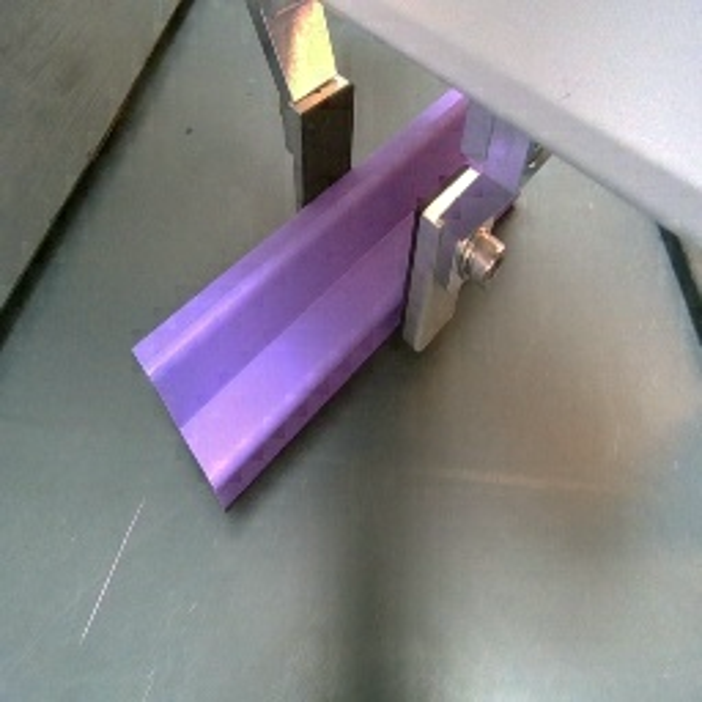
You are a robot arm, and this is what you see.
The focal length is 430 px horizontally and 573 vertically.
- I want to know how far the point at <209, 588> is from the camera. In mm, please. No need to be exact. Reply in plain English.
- The camera is 117 millimeters from the point at <209, 588>.
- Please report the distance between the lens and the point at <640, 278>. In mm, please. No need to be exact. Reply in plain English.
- It's roughly 164 millimeters from the lens.
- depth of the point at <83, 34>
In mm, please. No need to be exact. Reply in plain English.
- Roughly 206 millimeters.
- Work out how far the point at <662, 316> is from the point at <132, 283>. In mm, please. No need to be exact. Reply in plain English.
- Roughly 200 millimeters.
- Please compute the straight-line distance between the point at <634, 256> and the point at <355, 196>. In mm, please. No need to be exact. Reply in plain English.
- Somewhere around 114 millimeters.
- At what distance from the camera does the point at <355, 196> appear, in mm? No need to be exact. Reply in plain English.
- The depth is 154 millimeters.
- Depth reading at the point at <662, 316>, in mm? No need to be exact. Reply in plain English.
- The point at <662, 316> sits about 155 millimeters away.
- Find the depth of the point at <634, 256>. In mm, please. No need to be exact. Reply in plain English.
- I'd estimate 169 millimeters.
